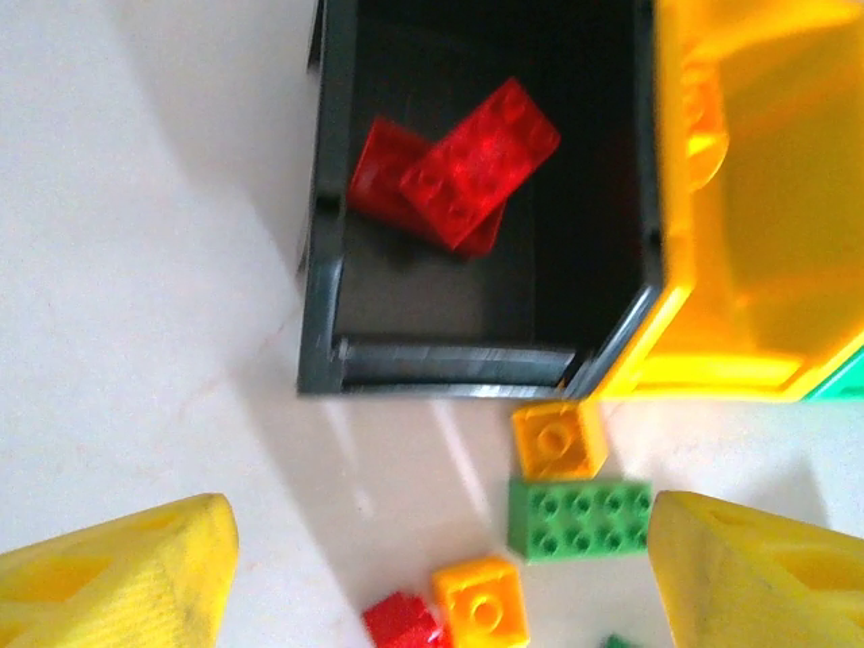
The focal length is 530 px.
**Question:** From the wrist camera, does the black plastic bin at (529, 320) show up left or right of the gripper?
**Answer:** right

**Question:** Should the jaws be shifted right to match up with the yellow bin at (758, 317)? (Y/N)
**Answer:** Y

**Question:** Compute the distance along the gripper's forward axis from the finger tips to the yellow bin at (758, 317). Report lengths in inches.
**Answer:** roughly 7.1 in

